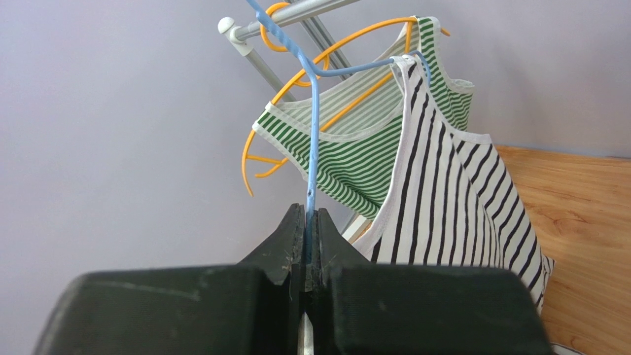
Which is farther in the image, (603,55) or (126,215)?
(126,215)

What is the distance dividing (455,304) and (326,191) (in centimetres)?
51.0

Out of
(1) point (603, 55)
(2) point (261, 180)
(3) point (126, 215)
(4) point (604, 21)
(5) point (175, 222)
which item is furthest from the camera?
(2) point (261, 180)

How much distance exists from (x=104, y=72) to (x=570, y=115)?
849 mm

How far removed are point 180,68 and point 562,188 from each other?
2.562ft

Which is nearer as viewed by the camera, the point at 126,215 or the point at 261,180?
the point at 126,215

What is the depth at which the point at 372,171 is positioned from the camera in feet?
1.732

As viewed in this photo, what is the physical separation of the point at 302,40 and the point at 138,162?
0.469m

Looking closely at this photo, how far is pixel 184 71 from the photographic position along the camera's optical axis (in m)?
0.645

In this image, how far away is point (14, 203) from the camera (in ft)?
1.764

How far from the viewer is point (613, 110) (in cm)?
51.4

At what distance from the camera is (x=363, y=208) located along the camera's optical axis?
0.560 metres

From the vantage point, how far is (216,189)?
73.0 centimetres

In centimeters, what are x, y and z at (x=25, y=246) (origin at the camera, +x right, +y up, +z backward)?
(-50.5, -12.5, -55.7)

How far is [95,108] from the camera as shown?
0.574 meters

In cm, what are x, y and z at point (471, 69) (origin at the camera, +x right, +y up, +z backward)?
(31.5, 21.0, -62.2)

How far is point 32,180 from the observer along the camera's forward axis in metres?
0.545

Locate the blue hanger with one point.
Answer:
(313, 133)
